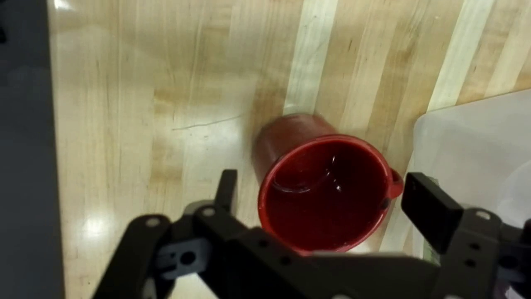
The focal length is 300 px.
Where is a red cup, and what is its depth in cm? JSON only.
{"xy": [330, 186], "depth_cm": 27.8}
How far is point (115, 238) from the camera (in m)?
0.28
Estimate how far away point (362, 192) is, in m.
0.23
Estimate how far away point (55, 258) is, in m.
1.35
